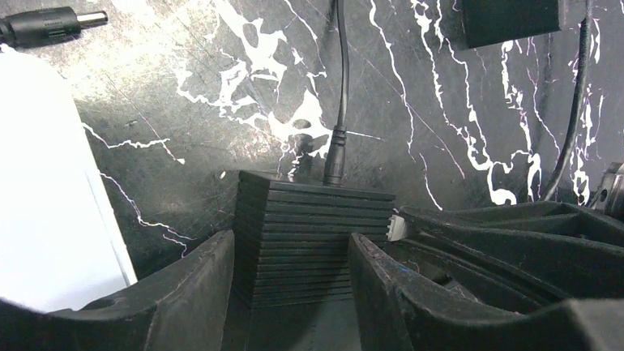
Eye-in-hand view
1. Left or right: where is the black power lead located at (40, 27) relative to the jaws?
Left.
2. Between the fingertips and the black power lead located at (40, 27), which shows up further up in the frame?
The black power lead located at (40, 27).
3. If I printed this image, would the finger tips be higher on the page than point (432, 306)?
Yes.
